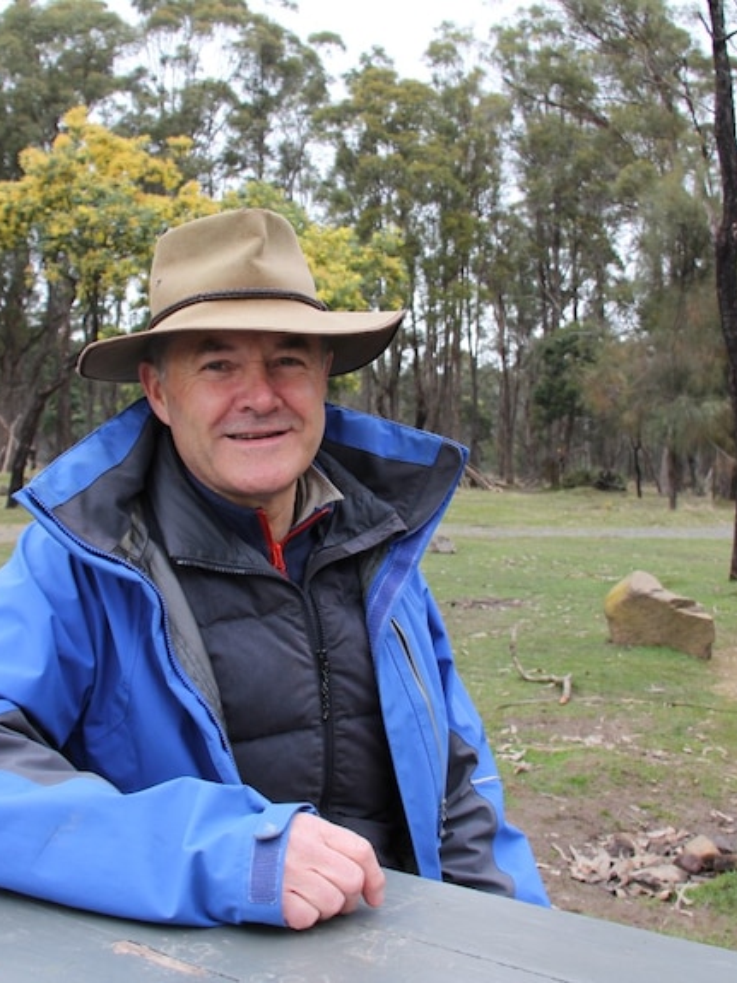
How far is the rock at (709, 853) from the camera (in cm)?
403.9
